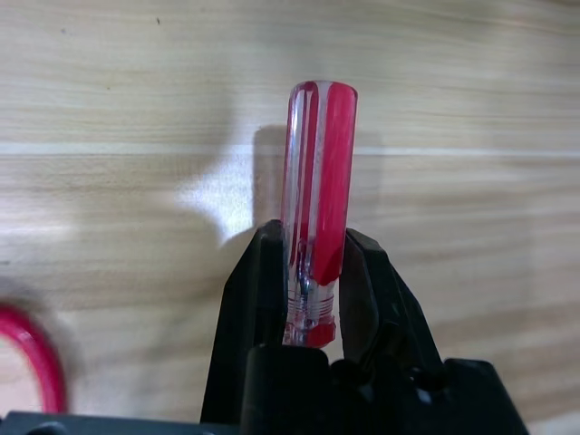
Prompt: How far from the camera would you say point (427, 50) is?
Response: Somewhere near 17.0 centimetres.

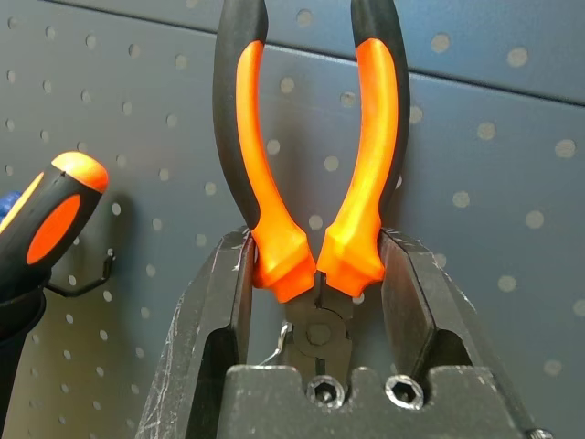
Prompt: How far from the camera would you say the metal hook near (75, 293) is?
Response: Somewhere near 19.8 centimetres.

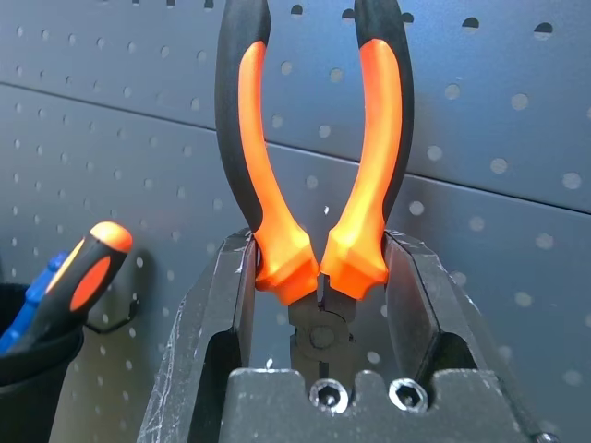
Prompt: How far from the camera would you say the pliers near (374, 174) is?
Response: Somewhere near 11.8 centimetres.

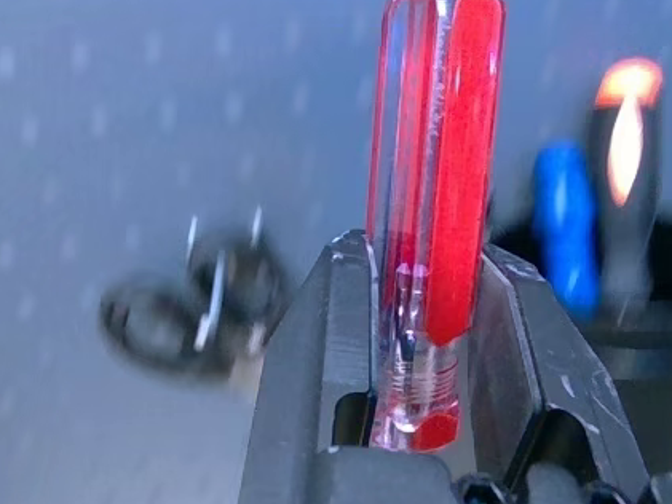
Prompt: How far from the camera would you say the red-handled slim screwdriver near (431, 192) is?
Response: Somewhere near 10.6 centimetres.

